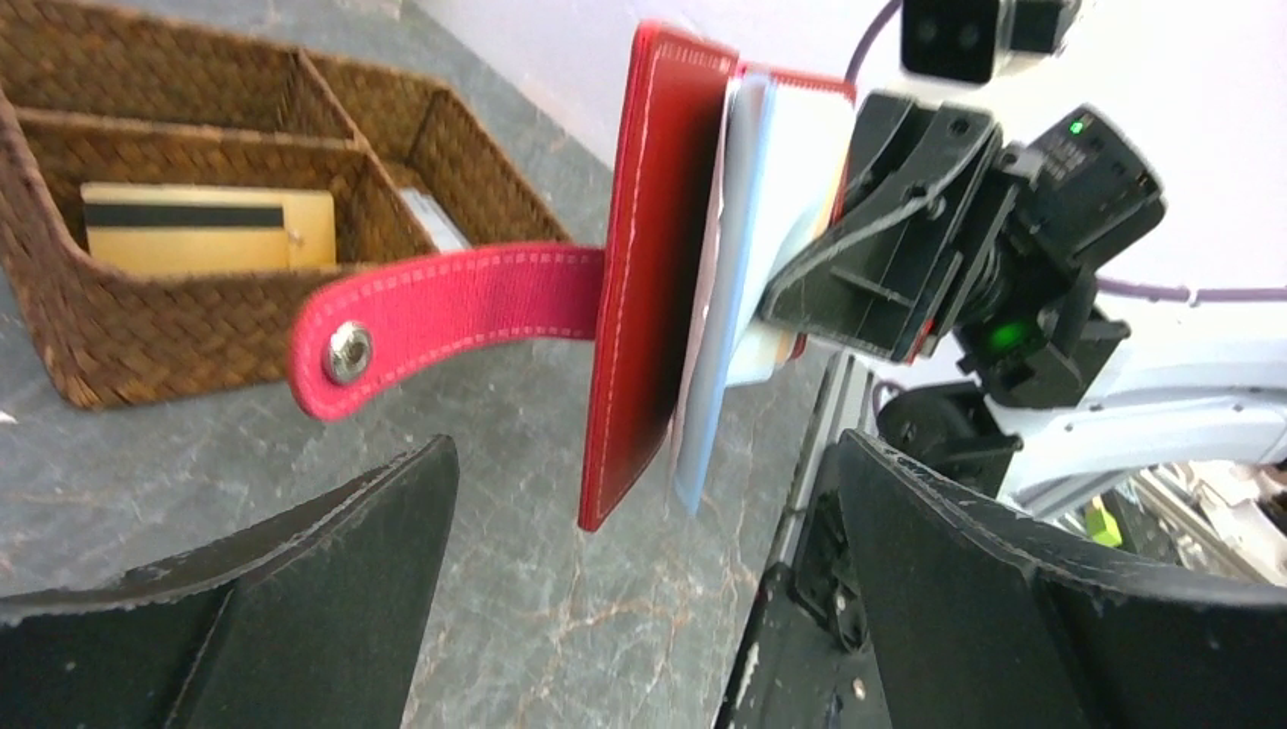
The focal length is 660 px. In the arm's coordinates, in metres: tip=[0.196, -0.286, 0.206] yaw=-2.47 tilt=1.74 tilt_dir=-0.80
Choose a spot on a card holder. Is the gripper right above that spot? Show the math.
Card holder: at (422, 310)
Spot straight below the gripper: (638, 456)
Offset right in the picture ≈ -0.055 m
Offset up in the picture ≈ -0.008 m (measured parallel to the ground, though from here the point appears above the landing spot)
Picture right, in the arm's axes = (cos(yaw), sin(yaw)) = (cos(-2.47), sin(-2.47)) = (-0.783, -0.622)
Picture up, in the arm's axes = (-sin(yaw), cos(yaw)) = (0.622, -0.783)
Move = offset right × picture right + offset up × picture up = -0.055 × (-0.783, -0.622) + (-0.008) × (0.622, -0.783) = (0.038, 0.040) m
Goal = tip + move = (0.196, -0.286) + (0.038, 0.040) = (0.234, -0.246) m
Distance to move = √(0.038² + 0.040²) = 0.055 m
Lined up (within 0.02 m)? 0.055 ≥ 0.02, so no
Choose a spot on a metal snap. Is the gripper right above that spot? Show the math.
Metal snap: at (351, 348)
Spot straight below the gripper: (638, 456)
Offset right in the picture ≈ -0.063 m
Offset up in the picture ≈ -0.021 m (measured parallel to the ground, though from here the point appears above the landing spot)
Picture right, in the arm's axes = (cos(yaw), sin(yaw)) = (cos(-2.47), sin(-2.47)) = (-0.783, -0.622)
Picture up, in the arm's axes = (-sin(yaw), cos(yaw)) = (0.622, -0.783)
Move = offset right × picture right + offset up × picture up = -0.063 × (-0.783, -0.622) + (-0.021) × (0.622, -0.783) = (0.036, 0.056) m
Goal = tip + move = (0.196, -0.286) + (0.036, 0.056) = (0.232, -0.230) m
Distance to move = √(0.036² + 0.056²) = 0.067 m
Lined up (within 0.02 m)? 0.067 ≥ 0.02, so no
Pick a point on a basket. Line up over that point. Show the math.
Basket: at (144, 99)
Spot straight below the gripper: (638, 456)
Offset right in the picture ≈ -0.237 m
Offset up in the picture ≈ 0.278 m
Picture right, in the arm's axes = (cos(yaw), sin(yaw)) = (cos(-2.47), sin(-2.47)) = (-0.783, -0.622)
Picture up, in the arm's axes = (-sin(yaw), cos(yaw)) = (0.622, -0.783)
Move = offset right × picture right + offset up × picture up = -0.237 × (-0.783, -0.622) + 0.278 × (0.622, -0.783) = (0.358, -0.070) m
Goal = tip + move = (0.196, -0.286) + (0.358, -0.070) = (0.554, -0.356) m
Distance to move = √(0.358² + (-0.070)²) = 0.365 m
Lined up before the move (within 0.02 m)? 0.365 ≥ 0.02, so no
